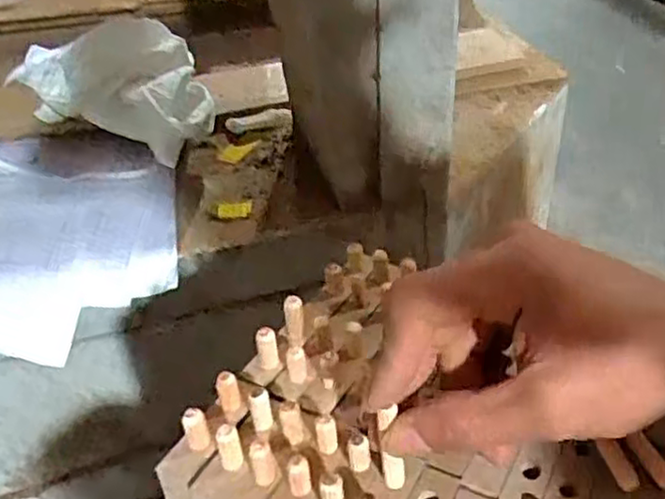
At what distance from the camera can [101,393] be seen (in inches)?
27.73

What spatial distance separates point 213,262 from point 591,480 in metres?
0.43

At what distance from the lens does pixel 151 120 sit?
674 mm

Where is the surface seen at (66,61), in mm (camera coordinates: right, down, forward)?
(-269, -195, 751)

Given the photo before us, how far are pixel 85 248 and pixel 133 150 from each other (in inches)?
5.35

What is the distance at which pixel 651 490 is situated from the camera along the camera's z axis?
255 millimetres

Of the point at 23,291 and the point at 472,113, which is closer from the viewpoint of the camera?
the point at 23,291

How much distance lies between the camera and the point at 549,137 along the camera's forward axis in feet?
3.03

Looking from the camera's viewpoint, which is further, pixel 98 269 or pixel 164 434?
pixel 164 434

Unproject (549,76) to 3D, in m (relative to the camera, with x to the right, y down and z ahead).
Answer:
(0.298, -0.238, 0.906)

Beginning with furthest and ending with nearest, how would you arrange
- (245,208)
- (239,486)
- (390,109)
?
(245,208)
(390,109)
(239,486)

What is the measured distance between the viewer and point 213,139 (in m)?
0.76

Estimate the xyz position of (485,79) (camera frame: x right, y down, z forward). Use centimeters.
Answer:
(20.3, -22.6, 88.5)

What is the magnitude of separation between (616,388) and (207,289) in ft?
1.59

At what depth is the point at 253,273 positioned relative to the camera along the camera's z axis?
65.9 centimetres

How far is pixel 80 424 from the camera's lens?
72.2 centimetres

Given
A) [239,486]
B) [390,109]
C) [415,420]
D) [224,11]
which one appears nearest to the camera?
[415,420]

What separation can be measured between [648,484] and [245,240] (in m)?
0.44

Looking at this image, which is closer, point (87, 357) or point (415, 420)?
point (415, 420)

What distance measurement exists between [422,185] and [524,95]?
1.032ft

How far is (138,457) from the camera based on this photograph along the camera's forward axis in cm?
76.7

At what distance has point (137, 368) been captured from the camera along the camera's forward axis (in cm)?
70.5

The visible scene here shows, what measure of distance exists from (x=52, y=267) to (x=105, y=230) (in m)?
0.05
